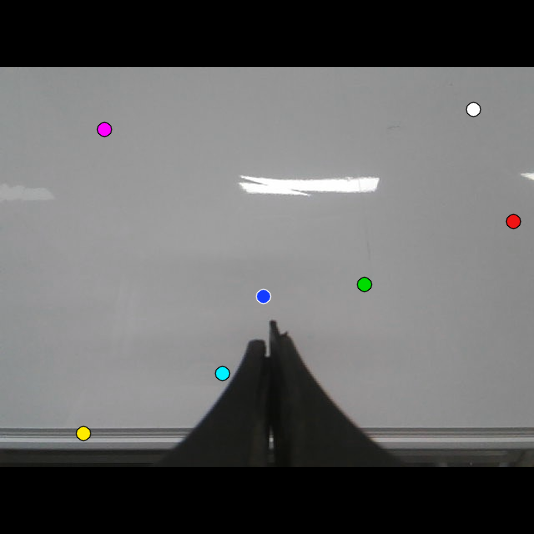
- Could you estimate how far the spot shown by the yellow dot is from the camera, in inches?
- about 14.1 inches
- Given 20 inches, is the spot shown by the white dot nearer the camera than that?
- yes
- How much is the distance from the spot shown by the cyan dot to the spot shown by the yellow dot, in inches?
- about 5.2 inches
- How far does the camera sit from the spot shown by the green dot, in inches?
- about 13.2 inches
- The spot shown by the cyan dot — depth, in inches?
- about 13.8 inches
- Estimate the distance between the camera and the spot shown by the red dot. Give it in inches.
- about 12.7 inches
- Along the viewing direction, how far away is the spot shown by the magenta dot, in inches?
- about 13.1 inches
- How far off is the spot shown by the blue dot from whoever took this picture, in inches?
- about 13.4 inches
